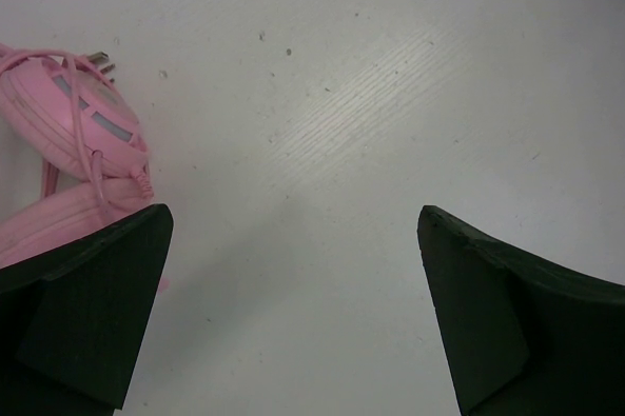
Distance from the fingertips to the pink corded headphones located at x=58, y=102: 17.8 cm.
